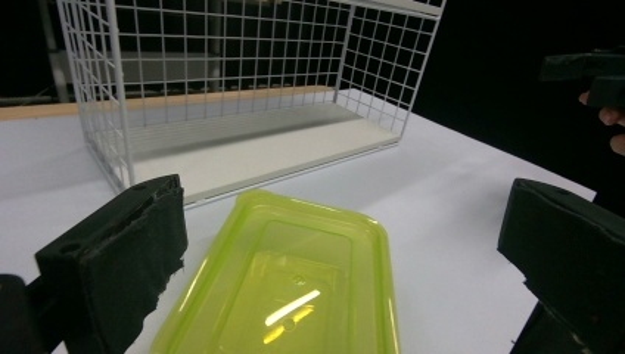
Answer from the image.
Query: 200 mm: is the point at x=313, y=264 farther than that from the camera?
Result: Yes
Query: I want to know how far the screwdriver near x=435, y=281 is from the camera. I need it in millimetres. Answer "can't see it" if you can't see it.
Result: can't see it
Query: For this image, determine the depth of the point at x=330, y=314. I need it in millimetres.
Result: 218 mm
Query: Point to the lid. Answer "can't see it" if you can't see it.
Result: x=288, y=294
